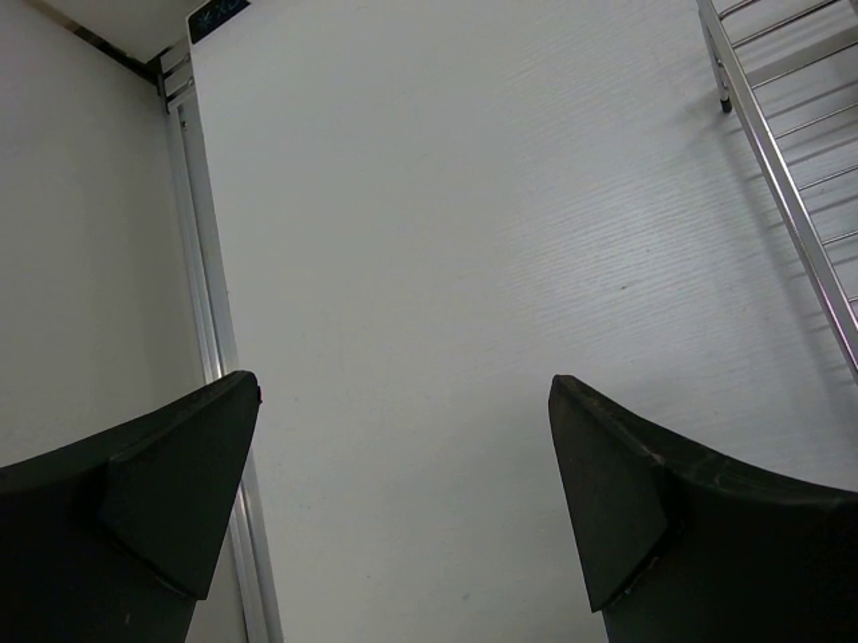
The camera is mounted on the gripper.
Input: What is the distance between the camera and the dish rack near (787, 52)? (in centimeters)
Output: Looks like 29.3 cm.
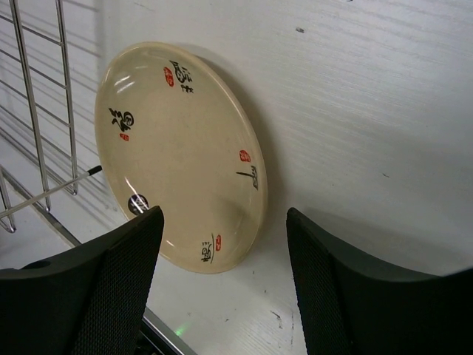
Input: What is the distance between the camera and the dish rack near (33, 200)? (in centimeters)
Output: Looks like 23.3 cm.
